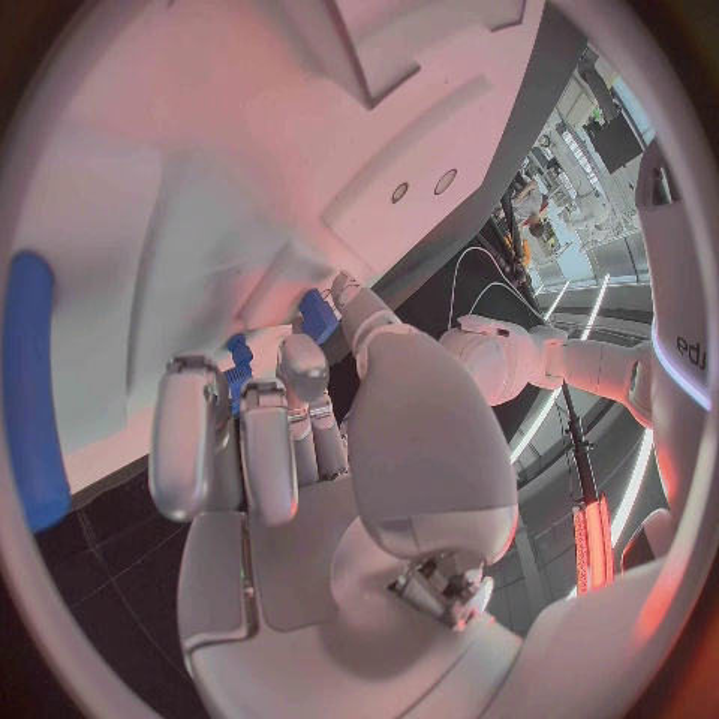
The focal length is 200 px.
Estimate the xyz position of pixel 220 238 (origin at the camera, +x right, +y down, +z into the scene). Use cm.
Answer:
(-4.6, -3.3, 5.7)

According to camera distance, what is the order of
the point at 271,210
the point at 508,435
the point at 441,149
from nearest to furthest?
1. the point at 271,210
2. the point at 441,149
3. the point at 508,435

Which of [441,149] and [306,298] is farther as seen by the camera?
[306,298]

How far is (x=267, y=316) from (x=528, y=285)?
77.8 cm

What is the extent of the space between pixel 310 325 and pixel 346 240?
0.051 meters

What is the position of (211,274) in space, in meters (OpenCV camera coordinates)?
(-0.055, -0.027, 0.066)

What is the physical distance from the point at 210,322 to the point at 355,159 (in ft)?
0.301

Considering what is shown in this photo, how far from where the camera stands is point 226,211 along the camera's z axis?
1.99 inches

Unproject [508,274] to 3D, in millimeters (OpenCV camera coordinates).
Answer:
(525, -228, 540)

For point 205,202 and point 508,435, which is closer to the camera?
point 205,202

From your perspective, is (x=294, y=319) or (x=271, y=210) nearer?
(x=271, y=210)

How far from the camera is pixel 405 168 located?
0.277 feet

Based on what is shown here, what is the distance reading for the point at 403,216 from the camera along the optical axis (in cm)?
13.1

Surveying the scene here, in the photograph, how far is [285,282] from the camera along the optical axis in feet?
0.347

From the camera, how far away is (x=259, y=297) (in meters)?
0.102

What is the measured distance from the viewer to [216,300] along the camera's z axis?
0.079m

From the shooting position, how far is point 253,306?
104 mm

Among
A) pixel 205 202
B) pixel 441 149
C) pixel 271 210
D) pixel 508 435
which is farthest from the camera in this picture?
pixel 508 435

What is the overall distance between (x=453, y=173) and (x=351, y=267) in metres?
0.099

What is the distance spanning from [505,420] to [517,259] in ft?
3.216

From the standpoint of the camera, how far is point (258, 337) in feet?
0.481

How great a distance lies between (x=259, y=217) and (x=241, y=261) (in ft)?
0.062

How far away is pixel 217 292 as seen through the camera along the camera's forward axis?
0.251ft
